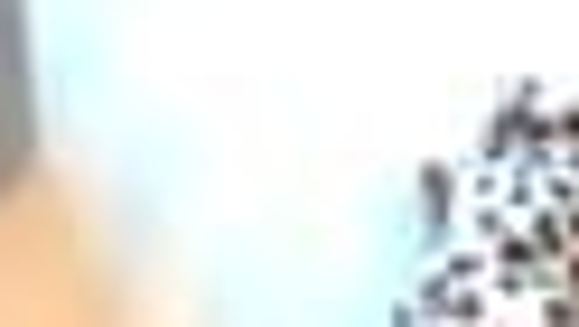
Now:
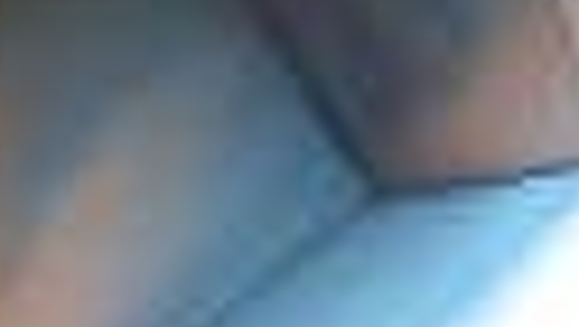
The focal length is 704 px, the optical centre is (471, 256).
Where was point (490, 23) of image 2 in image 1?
out of view
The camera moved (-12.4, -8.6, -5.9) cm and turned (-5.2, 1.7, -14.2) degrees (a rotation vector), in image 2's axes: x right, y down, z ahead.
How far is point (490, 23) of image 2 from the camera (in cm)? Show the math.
Match in image 1: out of view, so can't triangulate
Depth by eye ≈ 19.7 cm
